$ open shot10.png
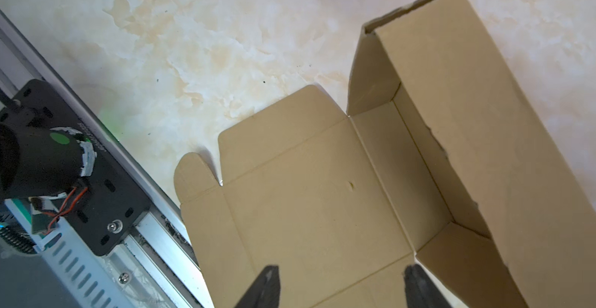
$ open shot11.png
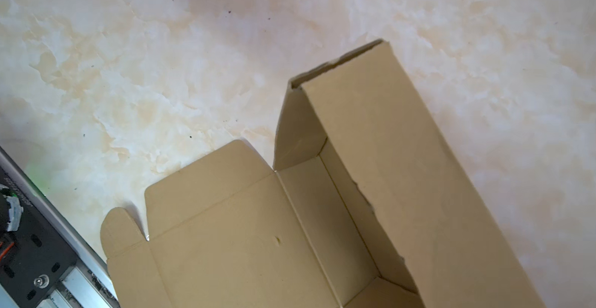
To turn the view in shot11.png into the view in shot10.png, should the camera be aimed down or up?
down
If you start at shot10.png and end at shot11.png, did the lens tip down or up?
up
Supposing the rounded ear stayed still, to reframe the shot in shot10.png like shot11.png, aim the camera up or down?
up
